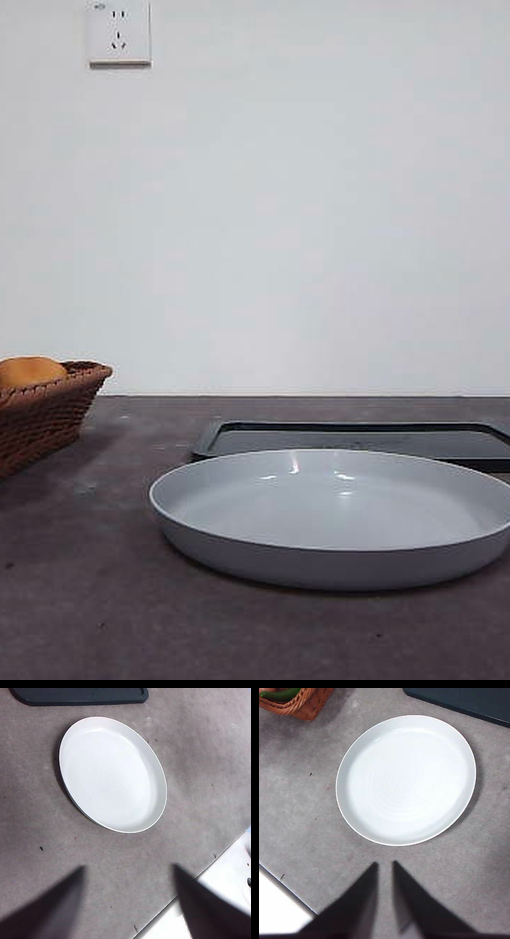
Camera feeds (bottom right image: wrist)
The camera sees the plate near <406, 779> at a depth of 322 millimetres.
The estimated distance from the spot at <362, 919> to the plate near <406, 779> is 258 millimetres.
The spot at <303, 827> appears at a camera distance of 350 millimetres.
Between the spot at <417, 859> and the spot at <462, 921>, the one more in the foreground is the spot at <462, 921>.
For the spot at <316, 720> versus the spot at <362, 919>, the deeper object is the spot at <316, 720>.
